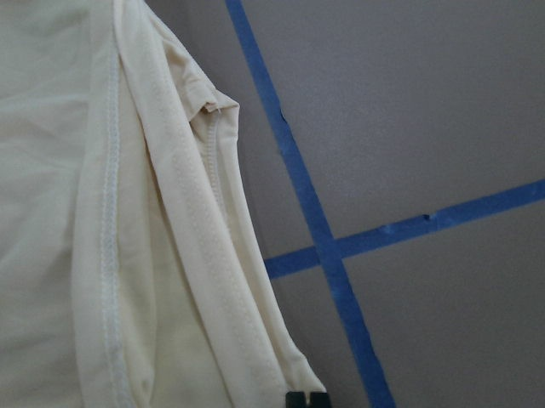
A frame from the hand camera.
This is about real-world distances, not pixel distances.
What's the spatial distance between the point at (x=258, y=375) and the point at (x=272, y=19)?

8.3 inches

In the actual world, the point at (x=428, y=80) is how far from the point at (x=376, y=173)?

2.8 inches

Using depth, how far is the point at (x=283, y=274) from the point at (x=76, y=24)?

8.0 inches

